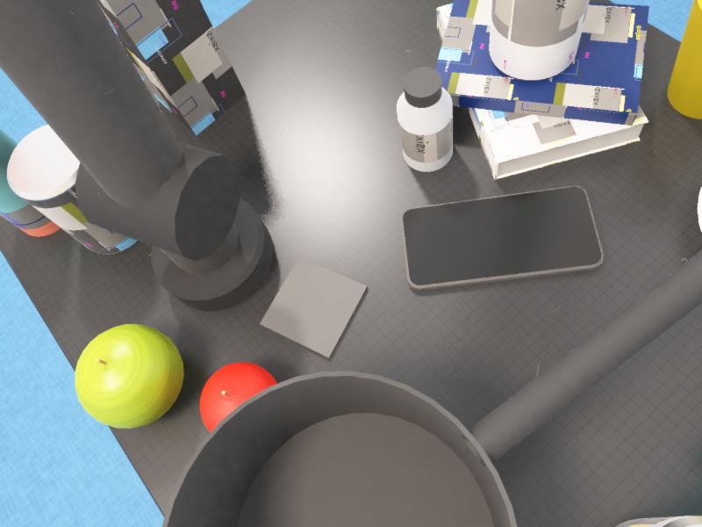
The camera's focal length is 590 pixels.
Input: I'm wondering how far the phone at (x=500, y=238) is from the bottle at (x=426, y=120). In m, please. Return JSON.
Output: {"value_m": 0.114}
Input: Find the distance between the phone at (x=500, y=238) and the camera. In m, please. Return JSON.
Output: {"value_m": 0.492}
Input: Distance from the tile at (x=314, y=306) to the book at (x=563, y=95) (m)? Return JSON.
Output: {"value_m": 0.275}
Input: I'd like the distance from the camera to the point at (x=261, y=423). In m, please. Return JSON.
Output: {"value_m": 0.398}
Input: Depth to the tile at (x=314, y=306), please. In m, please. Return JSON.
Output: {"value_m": 0.500}
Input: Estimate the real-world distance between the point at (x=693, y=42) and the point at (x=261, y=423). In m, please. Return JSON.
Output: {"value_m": 0.429}
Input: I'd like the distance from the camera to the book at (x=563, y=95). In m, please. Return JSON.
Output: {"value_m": 0.499}
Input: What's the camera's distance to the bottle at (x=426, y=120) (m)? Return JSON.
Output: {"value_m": 0.477}
